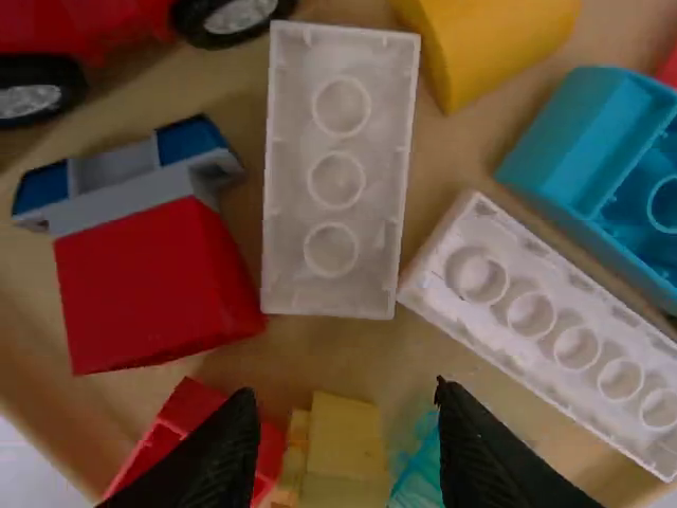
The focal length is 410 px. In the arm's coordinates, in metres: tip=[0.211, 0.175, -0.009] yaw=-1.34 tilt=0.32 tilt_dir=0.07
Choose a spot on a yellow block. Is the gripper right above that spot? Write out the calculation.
Yellow block: pixel (345, 436)
Where the gripper would land: (345, 369)
Offset right in the image ≈ -0.001 m
Offset up in the image ≈ -0.010 m
Image right, in the arm's axes = (cos(yaw), sin(yaw)) = (cos(-1.34), sin(-1.34)) = (0.229, -0.973)
Image up, in the arm's axes = (-sin(yaw), cos(yaw)) = (0.973, 0.229)
Move = offset right · image right + offset up · image up = -0.001 · (0.229, -0.973) + (-0.010) · (0.973, 0.229) = (-0.010, -0.001) m
New position = tip + move = (0.211, 0.175) + (-0.010, -0.001) = (0.201, 0.174) m
Distance to move = √((-0.010)² + (-0.001)²) = 0.010 m
Lined up (within 0.02 m)? 0.010 < 0.02, so yes
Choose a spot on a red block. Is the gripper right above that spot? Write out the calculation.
Red block: pixel (153, 280)
Where the gripper would land: (345, 369)
Offset right in the image ≈ -0.040 m
Offset up in the image ≈ 0.032 m
Image right, in the arm's axes = (cos(yaw), sin(yaw)) = (cos(-1.34), sin(-1.34)) = (0.229, -0.973)
Image up, in the arm's axes = (-sin(yaw), cos(yaw)) = (0.973, 0.229)
Move = offset right · image right + offset up · image up = -0.040 · (0.229, -0.973) + 0.032 · (0.973, 0.229) = (0.022, 0.046) m
New position = tip + move = (0.211, 0.175) + (0.022, 0.046) = (0.233, 0.221) m
Distance to move = √(0.022² + 0.046²) = 0.051 m
Lined up (within 0.02 m)? 0.051 ≥ 0.02, so no
